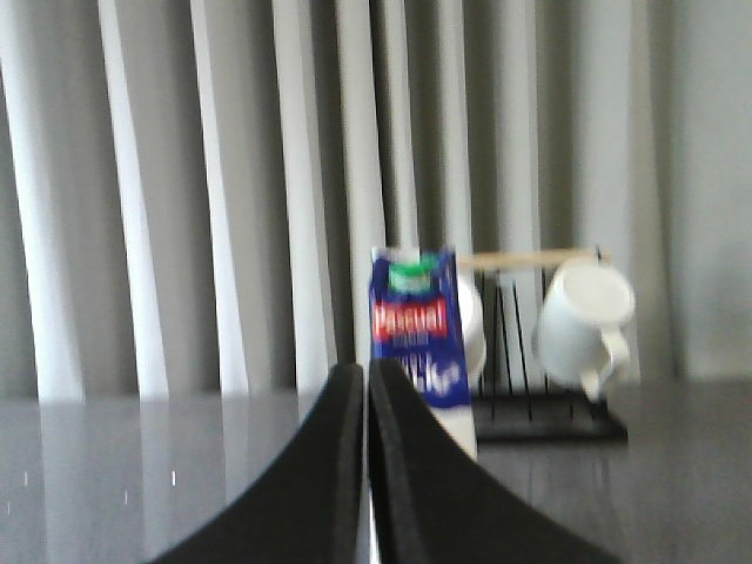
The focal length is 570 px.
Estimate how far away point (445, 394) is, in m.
0.365
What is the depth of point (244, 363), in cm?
77.9
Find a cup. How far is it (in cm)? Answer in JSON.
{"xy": [581, 349], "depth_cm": 54.7}
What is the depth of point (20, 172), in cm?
77.6
